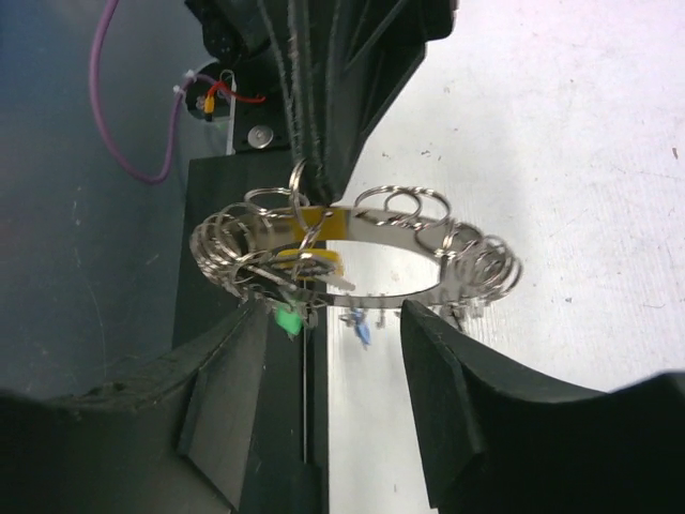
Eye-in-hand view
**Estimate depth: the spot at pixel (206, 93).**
around 51.2 centimetres

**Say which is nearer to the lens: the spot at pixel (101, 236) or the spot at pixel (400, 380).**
the spot at pixel (400, 380)

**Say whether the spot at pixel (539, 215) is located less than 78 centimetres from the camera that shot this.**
yes

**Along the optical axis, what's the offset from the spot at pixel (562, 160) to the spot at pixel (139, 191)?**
around 6.8 centimetres

